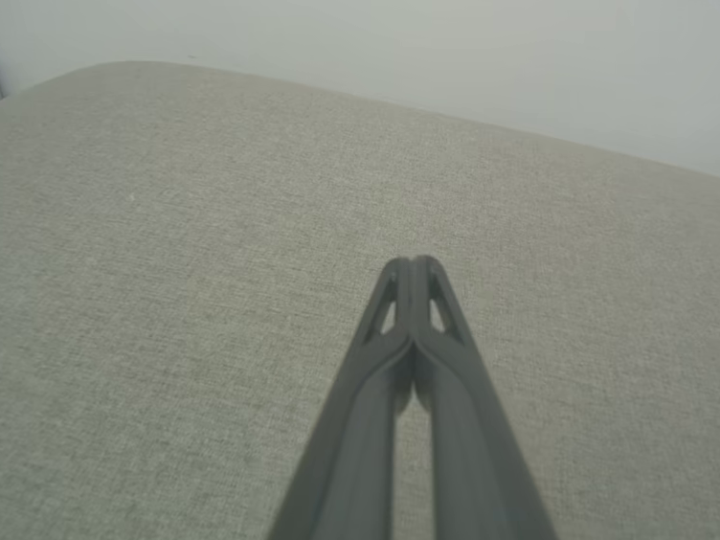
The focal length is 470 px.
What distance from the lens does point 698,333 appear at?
0.24 m

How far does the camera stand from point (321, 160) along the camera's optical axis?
0.35 m

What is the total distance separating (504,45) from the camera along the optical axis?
0.57 meters

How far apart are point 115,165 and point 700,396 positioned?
14.75 inches

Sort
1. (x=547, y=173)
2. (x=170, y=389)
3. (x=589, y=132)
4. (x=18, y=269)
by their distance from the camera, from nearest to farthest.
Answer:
(x=170, y=389) < (x=18, y=269) < (x=547, y=173) < (x=589, y=132)

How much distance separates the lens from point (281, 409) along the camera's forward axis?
20.7cm

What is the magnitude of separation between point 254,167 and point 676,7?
54.2 cm

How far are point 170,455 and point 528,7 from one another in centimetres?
59.7

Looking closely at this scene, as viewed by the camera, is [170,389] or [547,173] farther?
[547,173]

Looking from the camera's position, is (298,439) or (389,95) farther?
(389,95)

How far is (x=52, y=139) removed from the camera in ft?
1.15

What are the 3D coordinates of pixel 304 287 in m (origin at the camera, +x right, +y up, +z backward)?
(-0.028, -0.009, -0.252)

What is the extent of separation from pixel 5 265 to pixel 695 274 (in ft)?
1.31

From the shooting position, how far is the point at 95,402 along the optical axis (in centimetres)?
20.7

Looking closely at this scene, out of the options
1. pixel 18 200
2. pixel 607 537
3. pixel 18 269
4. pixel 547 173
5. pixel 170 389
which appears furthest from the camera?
pixel 547 173

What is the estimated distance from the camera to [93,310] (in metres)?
0.24

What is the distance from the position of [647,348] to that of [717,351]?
44 millimetres

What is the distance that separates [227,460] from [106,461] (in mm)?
44

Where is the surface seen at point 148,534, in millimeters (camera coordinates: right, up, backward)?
(-73, -92, -178)

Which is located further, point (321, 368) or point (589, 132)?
point (589, 132)

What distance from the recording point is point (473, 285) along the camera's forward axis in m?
0.26

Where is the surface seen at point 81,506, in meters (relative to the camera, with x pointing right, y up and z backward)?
(-0.098, -0.084, -0.183)

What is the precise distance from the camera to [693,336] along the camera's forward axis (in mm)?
241
